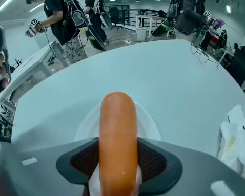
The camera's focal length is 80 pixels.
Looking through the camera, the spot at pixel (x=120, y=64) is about 220 mm away.
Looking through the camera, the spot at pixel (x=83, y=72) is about 211 mm away.
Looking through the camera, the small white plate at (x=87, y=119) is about 146 mm away.
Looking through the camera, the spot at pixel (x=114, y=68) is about 213 mm away.
